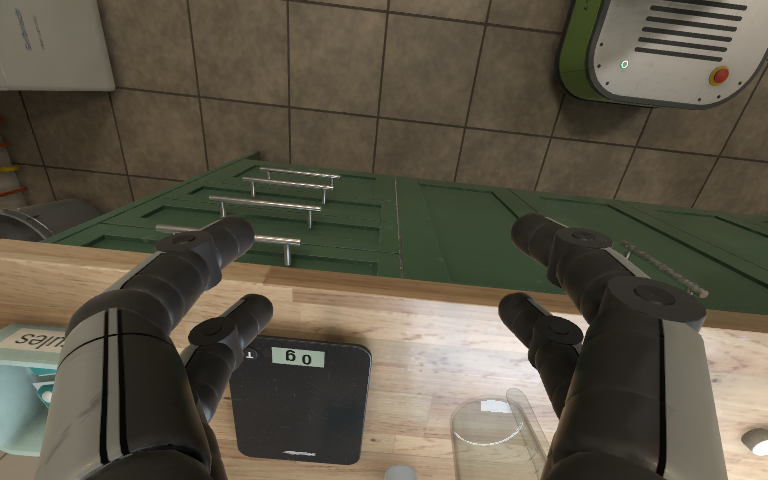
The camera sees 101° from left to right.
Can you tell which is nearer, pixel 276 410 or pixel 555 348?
pixel 555 348

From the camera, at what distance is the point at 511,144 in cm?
116.0

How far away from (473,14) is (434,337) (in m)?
1.052

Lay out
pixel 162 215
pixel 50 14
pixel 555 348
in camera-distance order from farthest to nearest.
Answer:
pixel 50 14, pixel 162 215, pixel 555 348

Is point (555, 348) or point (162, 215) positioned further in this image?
point (162, 215)

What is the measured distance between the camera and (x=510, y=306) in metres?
0.134

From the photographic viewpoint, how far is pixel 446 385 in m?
0.409

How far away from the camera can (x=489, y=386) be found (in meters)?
0.409

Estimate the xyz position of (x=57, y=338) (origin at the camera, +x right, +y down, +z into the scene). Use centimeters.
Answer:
(-36.5, 11.0, 35.8)

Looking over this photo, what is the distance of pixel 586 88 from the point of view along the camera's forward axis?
2.964 ft

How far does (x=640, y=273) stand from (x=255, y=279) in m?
0.346

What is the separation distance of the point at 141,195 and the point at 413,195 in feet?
3.643

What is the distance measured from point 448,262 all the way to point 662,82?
0.832m

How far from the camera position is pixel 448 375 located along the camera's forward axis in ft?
1.319

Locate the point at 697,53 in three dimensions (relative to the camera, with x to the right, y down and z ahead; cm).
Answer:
(80.2, -47.7, 81.9)

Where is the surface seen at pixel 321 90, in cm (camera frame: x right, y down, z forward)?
(-21.4, -51.2, 109.7)

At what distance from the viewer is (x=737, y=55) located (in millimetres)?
820

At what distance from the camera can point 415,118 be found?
112.9cm

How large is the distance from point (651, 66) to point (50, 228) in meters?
1.893

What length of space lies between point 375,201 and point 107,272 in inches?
21.09

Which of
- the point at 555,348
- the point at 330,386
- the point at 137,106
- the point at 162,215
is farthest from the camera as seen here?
the point at 137,106

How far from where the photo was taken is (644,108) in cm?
110.4

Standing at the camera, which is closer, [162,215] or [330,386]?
[330,386]
